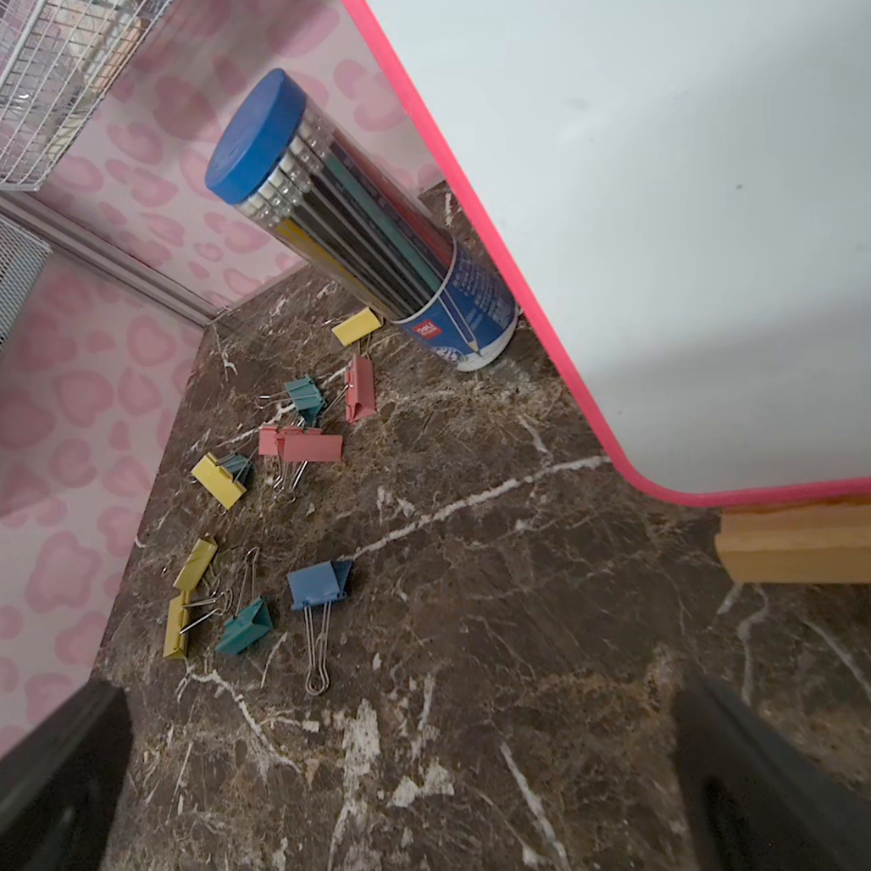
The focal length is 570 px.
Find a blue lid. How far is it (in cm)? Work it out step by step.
Pixel: (253, 145)
Endpoints: (218, 195), (294, 82)
Apparent size = √((294 - 218)² + (195 - 82)²) = 136 px
True size ≈ 6.2 cm
Distance from the camera = focal length · true size / apparent size = 570 · 6.2 / 136 = 26.0 cm
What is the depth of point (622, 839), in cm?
23.1
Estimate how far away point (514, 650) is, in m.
0.296
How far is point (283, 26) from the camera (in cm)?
47.8
